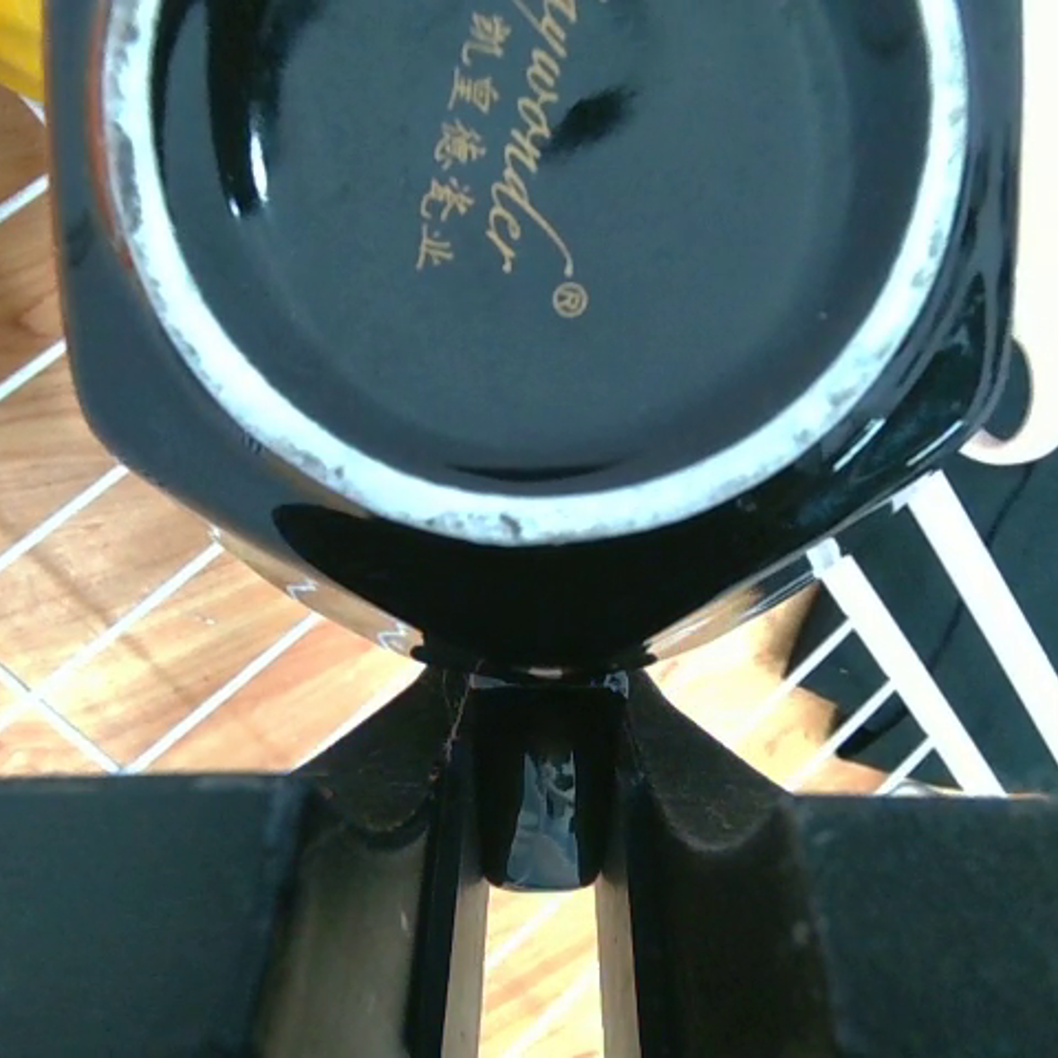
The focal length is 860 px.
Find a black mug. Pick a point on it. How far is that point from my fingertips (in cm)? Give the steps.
Where the fingertips would meet: at (547, 644), depth ~ 14.9 cm
Black mug: at (530, 318), depth ~ 7.6 cm
Ahead = object depth - fingertip depth = 7.6 - 14.9 = -7.3 cm
Right of the fingertips ~ -0.1 cm
Down from the fingertips ~ -3.8 cm
Straight-line distance = sqrt(ahead**2 + right**2 + down**2) = sqrt((-7.3)**2 + (-0.1)**2 + (-3.8)**2) = 8.2 cm
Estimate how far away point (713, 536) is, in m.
0.075
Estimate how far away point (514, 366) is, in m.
0.076
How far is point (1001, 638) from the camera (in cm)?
19.9
